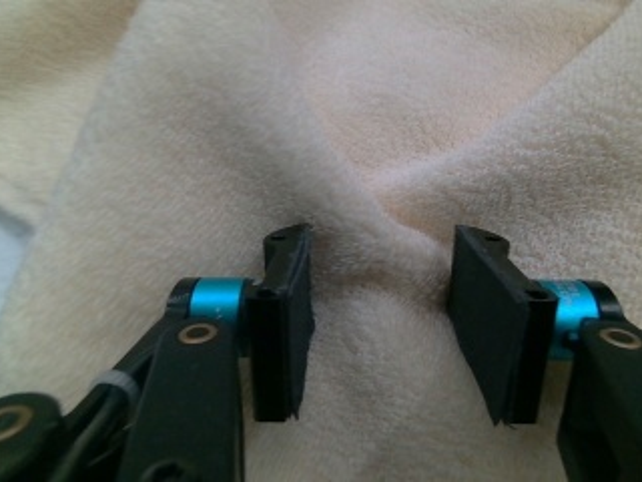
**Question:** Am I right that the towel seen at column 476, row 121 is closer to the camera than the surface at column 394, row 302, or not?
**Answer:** No.

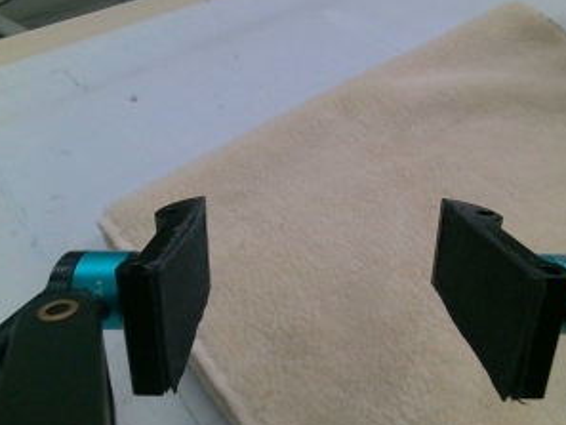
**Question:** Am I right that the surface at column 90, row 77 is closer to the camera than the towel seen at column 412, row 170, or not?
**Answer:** No.

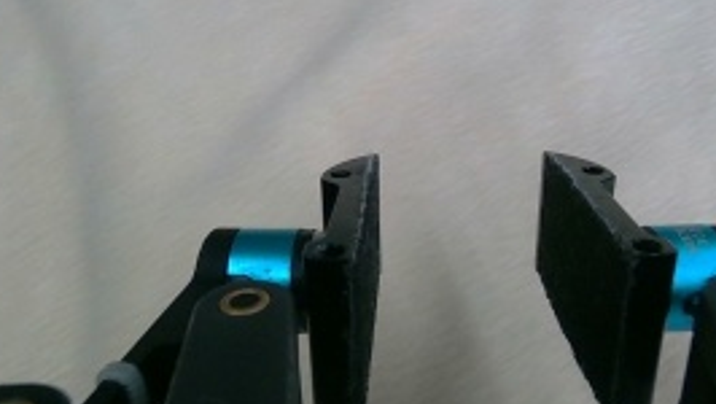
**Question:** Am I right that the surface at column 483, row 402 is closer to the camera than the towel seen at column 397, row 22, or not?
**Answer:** Yes.

